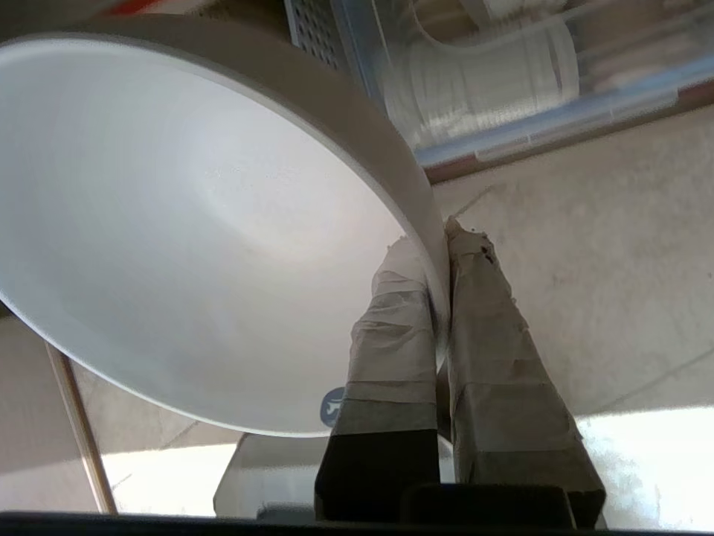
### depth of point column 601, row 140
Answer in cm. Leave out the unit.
48.8

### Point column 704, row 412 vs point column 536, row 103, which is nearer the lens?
point column 536, row 103

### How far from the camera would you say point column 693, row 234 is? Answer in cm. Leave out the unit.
55.1

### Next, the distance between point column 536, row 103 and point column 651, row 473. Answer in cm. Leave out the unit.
55.5

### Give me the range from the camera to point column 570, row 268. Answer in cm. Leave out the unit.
62.2

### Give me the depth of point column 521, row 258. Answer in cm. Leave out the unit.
64.9

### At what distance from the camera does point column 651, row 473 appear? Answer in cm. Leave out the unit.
61.6

